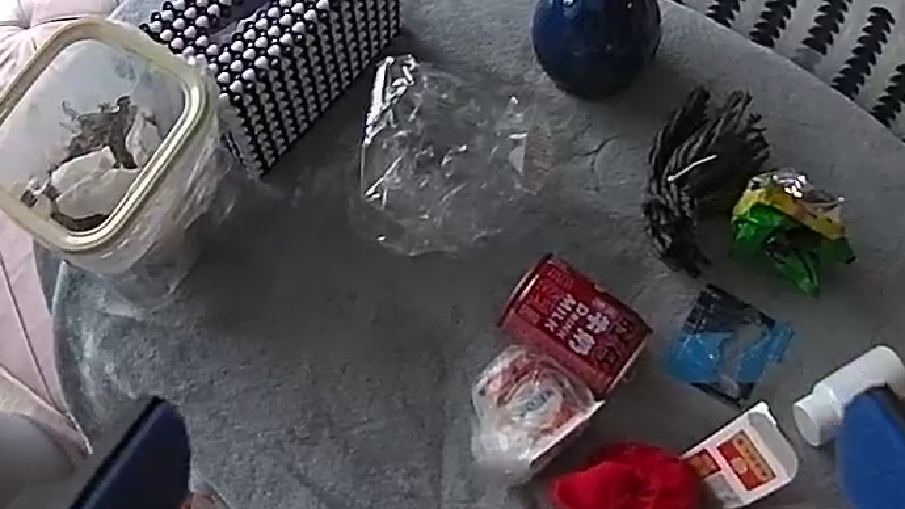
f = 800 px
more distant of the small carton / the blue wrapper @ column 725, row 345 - The blue wrapper.
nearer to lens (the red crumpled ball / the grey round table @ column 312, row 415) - The red crumpled ball.
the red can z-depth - 20 inches.
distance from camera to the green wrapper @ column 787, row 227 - 22 inches.
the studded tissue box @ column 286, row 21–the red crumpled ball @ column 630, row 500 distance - 16 inches.
